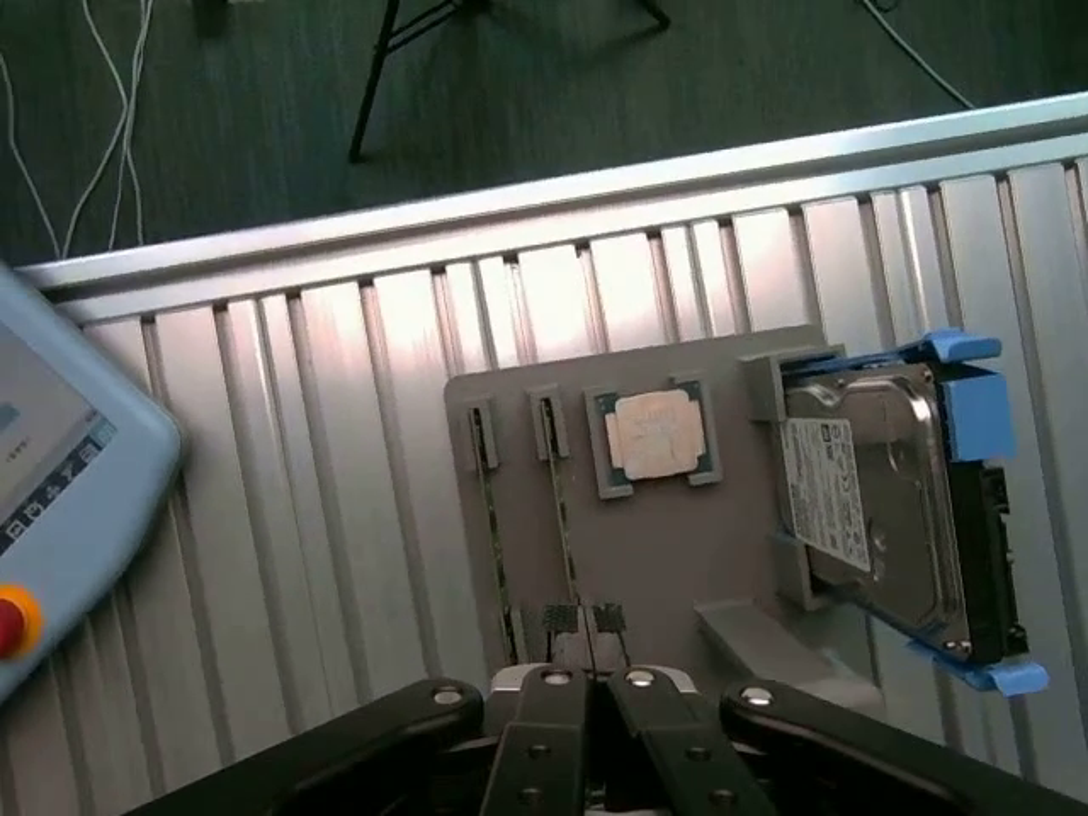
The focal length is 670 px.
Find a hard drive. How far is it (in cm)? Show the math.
Position in the image: (896, 502)
Edges: (889, 356), (909, 632)
Span in pixels = sqrt((909 - 889)^2 + (632 - 356)^2) = 277 px
Real span ≈ 10.1 cm
Depth = focal length * real span / span in pixels = 670 * 10.1 / 277 = 24.4 cm
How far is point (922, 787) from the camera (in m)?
0.079
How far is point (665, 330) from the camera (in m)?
0.367
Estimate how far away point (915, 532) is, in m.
0.230
